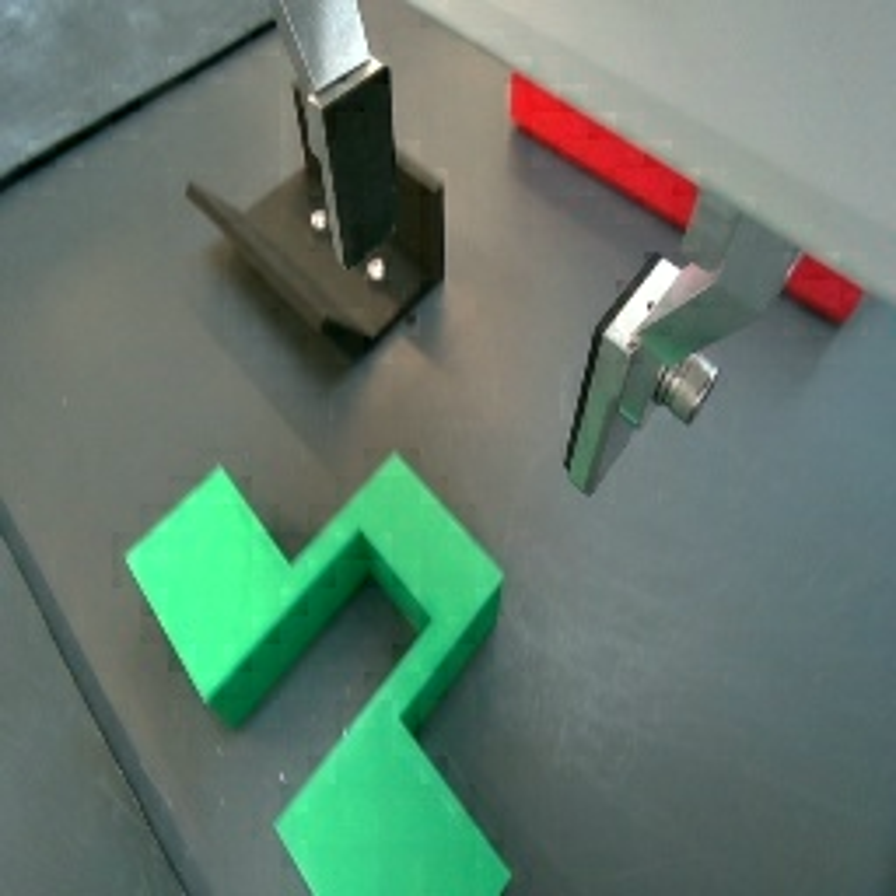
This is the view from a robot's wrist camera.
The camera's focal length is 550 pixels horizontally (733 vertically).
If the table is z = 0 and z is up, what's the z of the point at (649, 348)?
approx. 13.9 centimeters
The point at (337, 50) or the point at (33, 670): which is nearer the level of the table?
the point at (33, 670)
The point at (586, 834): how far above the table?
approx. 0.0 centimeters
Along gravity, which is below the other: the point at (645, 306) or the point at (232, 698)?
the point at (232, 698)
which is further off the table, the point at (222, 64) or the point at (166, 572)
the point at (166, 572)
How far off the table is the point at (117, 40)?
approx. 3.1 centimeters
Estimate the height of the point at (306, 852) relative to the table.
approx. 3.0 centimeters
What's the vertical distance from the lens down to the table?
approx. 22.2 centimeters
